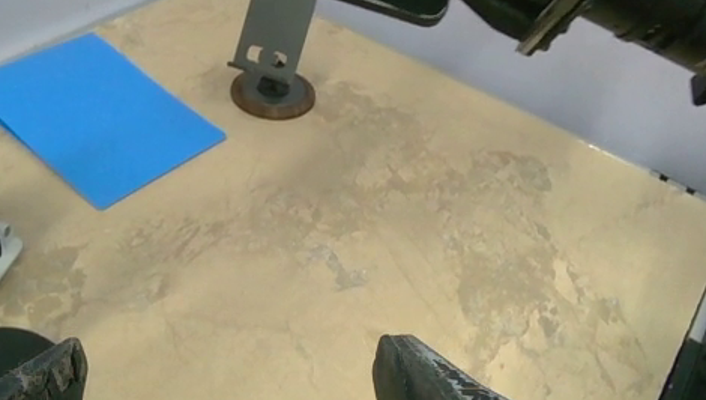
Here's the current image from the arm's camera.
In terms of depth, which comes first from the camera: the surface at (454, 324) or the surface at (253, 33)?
Pretty sure it's the surface at (454, 324).
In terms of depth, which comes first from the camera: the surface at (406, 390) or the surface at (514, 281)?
Pretty sure it's the surface at (406, 390).
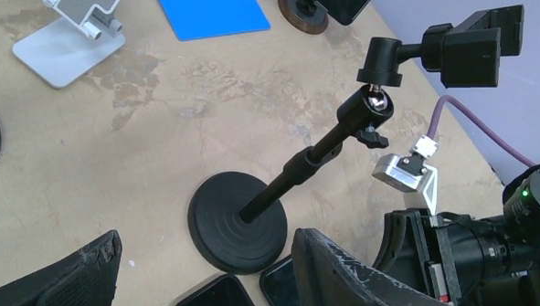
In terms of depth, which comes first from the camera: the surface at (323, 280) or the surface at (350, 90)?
Pretty sure it's the surface at (323, 280).
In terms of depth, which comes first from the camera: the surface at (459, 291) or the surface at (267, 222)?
Pretty sure it's the surface at (459, 291).
